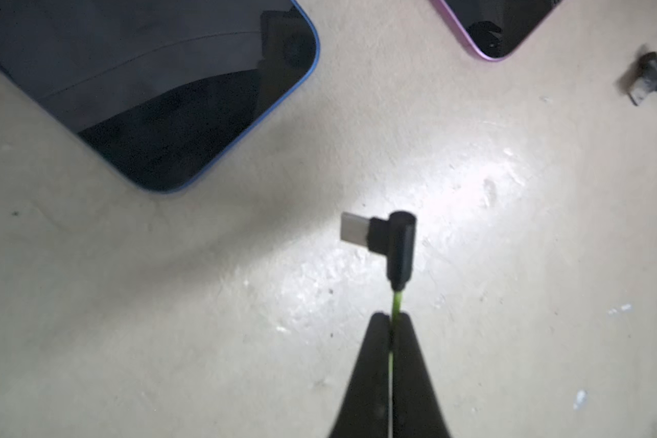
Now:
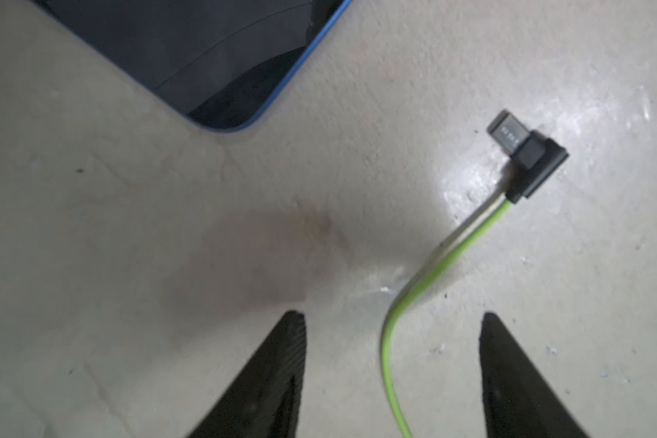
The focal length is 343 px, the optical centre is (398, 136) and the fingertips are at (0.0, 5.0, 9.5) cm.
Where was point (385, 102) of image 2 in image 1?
[295, 178]
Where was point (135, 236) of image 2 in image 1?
[57, 273]
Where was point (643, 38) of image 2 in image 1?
[484, 149]
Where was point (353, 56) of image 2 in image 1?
[274, 143]
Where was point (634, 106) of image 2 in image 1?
[478, 195]
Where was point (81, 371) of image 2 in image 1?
out of view
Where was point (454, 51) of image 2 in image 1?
[351, 146]
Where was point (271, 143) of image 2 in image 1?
[197, 202]
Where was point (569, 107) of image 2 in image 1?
[433, 192]
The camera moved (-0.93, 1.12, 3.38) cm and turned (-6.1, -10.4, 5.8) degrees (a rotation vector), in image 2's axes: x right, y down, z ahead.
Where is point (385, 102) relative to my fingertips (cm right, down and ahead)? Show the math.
In image 1: (295, 178)
Lens distortion: small, but non-square pixels can throw off triangulation
Estimated depth ~ 9.0 cm
Right of the camera = (x - centre x) * depth / focal length = (385 - 398) * 9.0 / 343 = -0.3 cm
Down from the camera = (y - centre y) * depth / focal length = (102 - 136) * 9.0 / 343 = -0.9 cm
From the fingertips = (right, down, depth) - fingertips = (-0.3, -0.9, 9.0) - (0.0, 5.0, 9.5) = (-0.3, -5.9, -0.5) cm
If I closed now, would that point be between the fingertips? no
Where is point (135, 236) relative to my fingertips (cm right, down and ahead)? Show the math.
In image 1: (57, 273)
Lens distortion: small
With the camera's turn undone = (57, 273) rotated by (6.1, 10.4, -5.8) degrees = (182, 242)
Shift in x = 182 - 135 = 47 px
Pixels from centre = 182 - 398 = -216 px
Depth = (focal length * move right - pixels from centre * move ahead) / shift = (343 * (-0.93) - (-216) * 3.38) / 47 = (-318.99 - (-730.08)) / 47 = 411.09 / 47 = 8.7 cm
Right of the camera = (x - centre x) * depth / focal length = (135 - 398) * 8.7 / 343 = -6.7 cm
Down from the camera = (y - centre y) * depth / focal length = (236 - 136) * 8.7 / 343 = 2.5 cm
From the fingertips = (right, down, depth) - fingertips = (-6.7, 2.5, 8.7) - (0.0, 5.0, 9.5) = (-6.7, -2.5, -0.8) cm
If I closed now, would that point be between the fingertips? no
